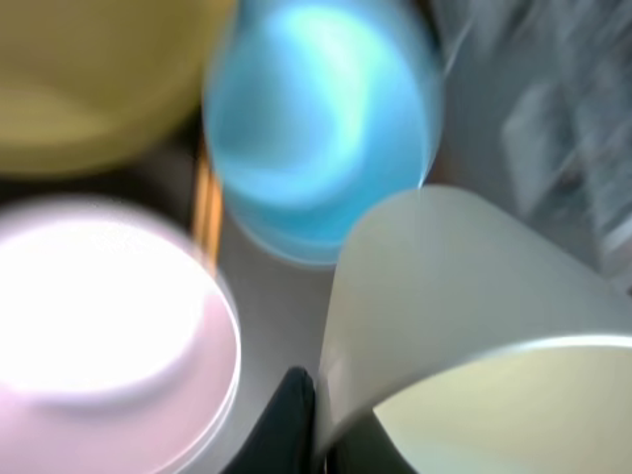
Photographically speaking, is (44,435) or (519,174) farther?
(519,174)

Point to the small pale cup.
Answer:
(482, 328)

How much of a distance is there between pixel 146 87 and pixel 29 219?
0.087 m

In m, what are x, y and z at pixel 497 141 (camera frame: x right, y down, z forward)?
(0.107, -0.056, 0.253)

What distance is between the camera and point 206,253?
0.239 metres

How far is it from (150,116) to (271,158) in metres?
0.067

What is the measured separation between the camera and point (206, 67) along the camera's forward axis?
0.229 meters

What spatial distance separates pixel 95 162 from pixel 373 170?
150mm

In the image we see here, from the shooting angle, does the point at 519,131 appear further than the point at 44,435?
Yes

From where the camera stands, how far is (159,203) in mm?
227

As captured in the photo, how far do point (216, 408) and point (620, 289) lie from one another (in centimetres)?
37.7

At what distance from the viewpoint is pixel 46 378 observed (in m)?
0.207

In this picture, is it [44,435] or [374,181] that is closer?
[44,435]

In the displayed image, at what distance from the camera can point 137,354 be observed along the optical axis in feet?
0.738

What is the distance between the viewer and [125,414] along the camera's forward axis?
21.8cm

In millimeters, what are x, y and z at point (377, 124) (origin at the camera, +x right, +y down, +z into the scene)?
(35, -65, 247)

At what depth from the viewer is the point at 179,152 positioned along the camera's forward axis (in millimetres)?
229

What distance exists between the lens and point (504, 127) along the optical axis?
25.4 cm
